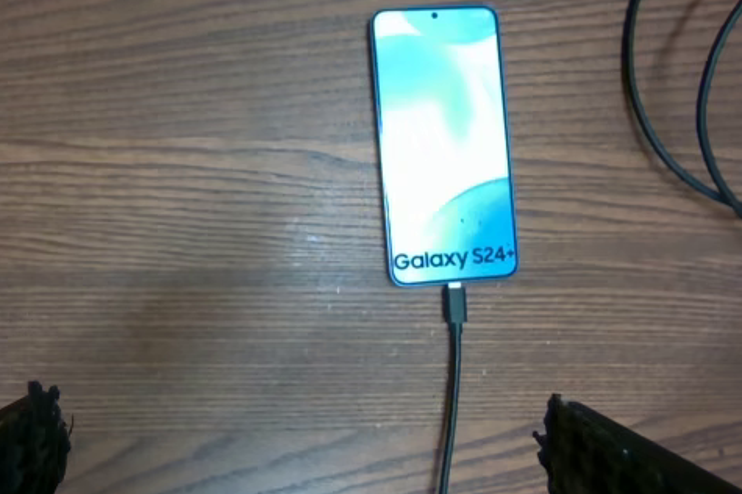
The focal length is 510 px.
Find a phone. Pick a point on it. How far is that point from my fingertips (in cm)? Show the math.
Where the fingertips would meet: at (303, 423), depth ≈ 9.5 cm
Phone: at (435, 44), depth ≈ 29.0 cm
Ahead = object depth - fingertip depth = 29.0 - 9.5 = 19.5 cm
Right of the fingertips ≈ 7.3 cm
Down from the fingertips ≈ -14.7 cm
Distance = √(ahead² + right² + down²) = √(19.5² + 7.3² + (-14.7)²) = 25.5 cm
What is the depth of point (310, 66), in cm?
29.2
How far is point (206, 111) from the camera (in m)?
0.286
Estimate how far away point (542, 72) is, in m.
0.304
